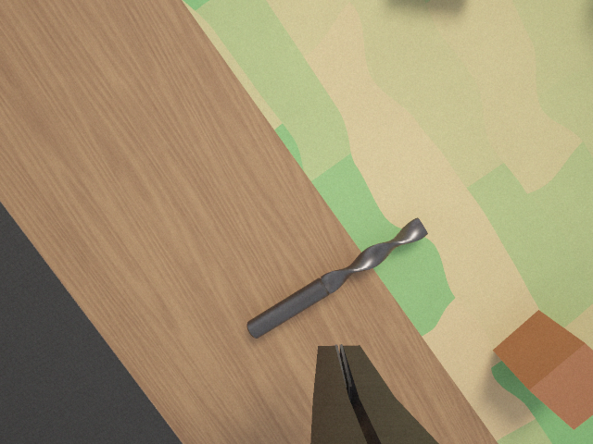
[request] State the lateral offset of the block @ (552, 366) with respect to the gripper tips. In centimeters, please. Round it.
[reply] right: 11 centimeters
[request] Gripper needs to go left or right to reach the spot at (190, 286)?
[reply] left
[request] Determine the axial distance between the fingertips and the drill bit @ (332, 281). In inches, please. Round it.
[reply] 3 inches
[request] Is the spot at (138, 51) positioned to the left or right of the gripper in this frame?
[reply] left
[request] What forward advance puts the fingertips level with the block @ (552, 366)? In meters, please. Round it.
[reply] 0.04 meters
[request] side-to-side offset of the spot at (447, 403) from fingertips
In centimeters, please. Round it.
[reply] right: 8 centimeters
